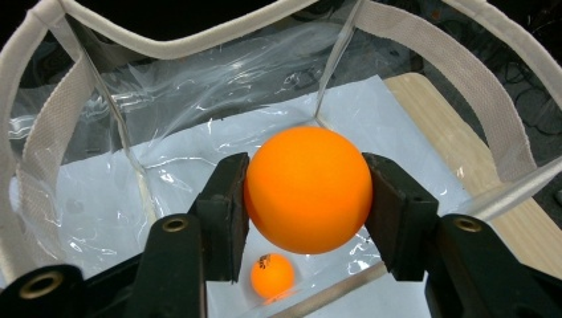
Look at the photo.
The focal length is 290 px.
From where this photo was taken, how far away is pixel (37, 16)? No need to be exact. 14 cm
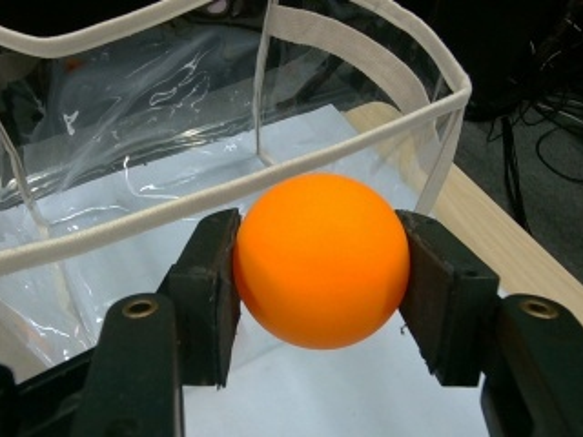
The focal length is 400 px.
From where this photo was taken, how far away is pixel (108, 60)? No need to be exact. 25 cm
